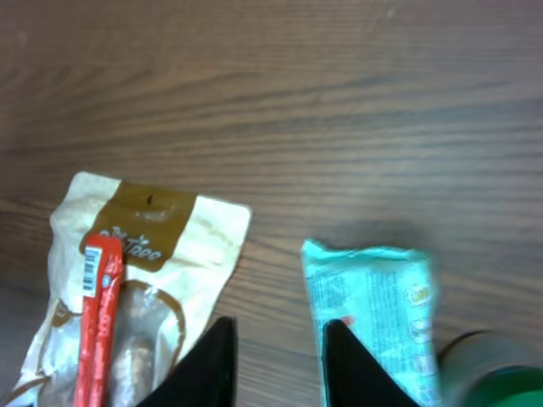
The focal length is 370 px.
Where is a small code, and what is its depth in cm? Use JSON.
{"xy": [92, 253], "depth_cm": 24.7}
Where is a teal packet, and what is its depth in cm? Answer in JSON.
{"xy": [371, 287], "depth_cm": 20.9}
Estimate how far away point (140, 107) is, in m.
0.292
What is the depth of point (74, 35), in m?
0.316
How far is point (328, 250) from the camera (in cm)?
23.2
